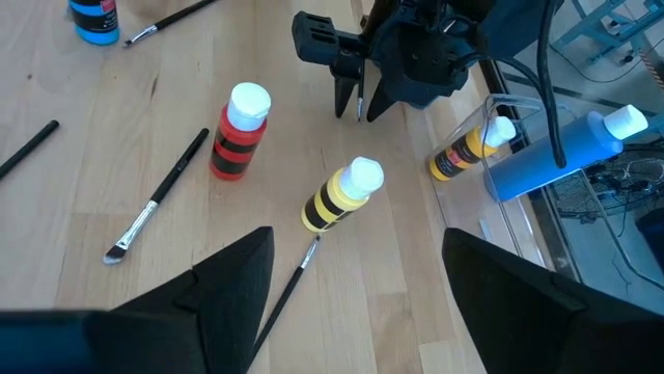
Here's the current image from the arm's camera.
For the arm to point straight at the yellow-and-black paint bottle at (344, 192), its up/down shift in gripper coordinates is 3.9 cm down.
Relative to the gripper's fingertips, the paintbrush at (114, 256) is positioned 16.4 cm left, 7.6 cm down and 10.8 cm forward.
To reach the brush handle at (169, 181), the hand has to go left.
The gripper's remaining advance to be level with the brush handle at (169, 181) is 16.2 cm.
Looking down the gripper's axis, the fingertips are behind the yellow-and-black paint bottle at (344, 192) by 13.9 cm.
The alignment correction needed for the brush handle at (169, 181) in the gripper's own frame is 14.3 cm left and 3.9 cm down.
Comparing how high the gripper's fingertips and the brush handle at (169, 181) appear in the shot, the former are lower.
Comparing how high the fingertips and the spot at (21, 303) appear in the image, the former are higher.
